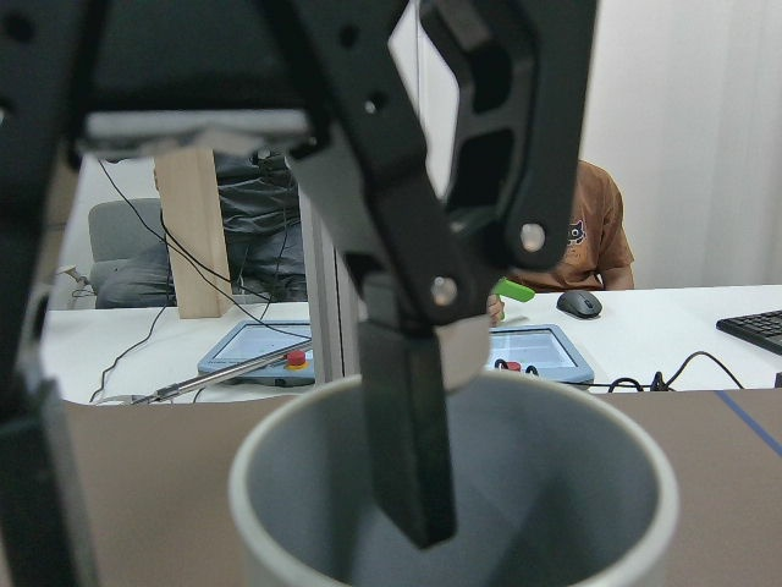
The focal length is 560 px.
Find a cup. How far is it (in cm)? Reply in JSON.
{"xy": [566, 488], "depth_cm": 13.8}
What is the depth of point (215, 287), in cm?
124.5
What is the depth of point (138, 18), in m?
0.09
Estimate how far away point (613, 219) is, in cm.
149.8
